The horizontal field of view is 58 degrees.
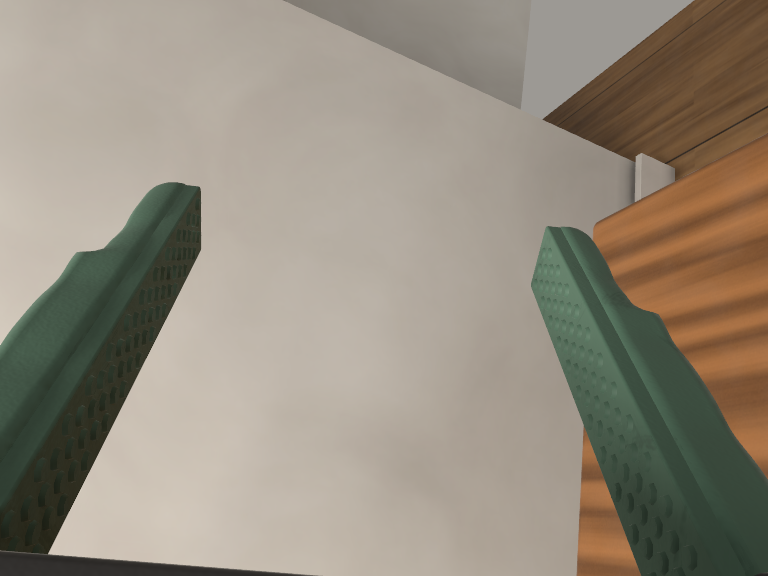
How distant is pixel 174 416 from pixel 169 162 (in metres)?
0.444

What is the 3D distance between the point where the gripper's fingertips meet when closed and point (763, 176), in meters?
0.469

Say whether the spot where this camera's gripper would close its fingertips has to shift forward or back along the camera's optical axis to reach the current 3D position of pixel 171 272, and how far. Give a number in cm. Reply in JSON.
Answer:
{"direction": "back", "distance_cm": 2.9}

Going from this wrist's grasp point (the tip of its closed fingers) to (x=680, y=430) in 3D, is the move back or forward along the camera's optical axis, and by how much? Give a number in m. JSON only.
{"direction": "back", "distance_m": 0.066}

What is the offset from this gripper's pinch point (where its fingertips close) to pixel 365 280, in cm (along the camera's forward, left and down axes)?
(116.2, 3.2, -0.2)

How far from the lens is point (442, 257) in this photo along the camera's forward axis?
4.665 ft

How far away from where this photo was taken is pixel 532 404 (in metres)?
1.416

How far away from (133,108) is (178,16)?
22.3cm

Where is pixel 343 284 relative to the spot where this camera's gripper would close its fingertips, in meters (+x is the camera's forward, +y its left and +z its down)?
(1.140, 0.073, 0.006)

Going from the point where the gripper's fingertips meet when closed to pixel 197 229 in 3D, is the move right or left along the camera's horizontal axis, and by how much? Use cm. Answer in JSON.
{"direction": "left", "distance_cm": 4.0}

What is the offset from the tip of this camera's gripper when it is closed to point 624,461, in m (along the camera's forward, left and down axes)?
(-0.058, -0.041, 0.039)

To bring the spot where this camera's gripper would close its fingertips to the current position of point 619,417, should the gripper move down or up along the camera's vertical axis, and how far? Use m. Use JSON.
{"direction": "down", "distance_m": 0.033}

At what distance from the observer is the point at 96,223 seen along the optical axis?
114.4cm

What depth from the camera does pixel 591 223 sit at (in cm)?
163.1

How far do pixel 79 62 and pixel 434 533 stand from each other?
1.035 meters

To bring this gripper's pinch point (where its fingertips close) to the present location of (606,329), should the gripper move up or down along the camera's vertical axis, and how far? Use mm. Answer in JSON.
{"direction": "down", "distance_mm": 20}

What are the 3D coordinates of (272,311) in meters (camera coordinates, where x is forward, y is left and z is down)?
(1.232, 0.197, 0.042)

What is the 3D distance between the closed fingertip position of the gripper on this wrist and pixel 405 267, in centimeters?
121.0

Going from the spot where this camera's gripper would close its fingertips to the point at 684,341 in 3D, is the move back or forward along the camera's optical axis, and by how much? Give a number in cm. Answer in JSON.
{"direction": "forward", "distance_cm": 38.3}

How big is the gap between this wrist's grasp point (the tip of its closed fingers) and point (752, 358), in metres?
0.420
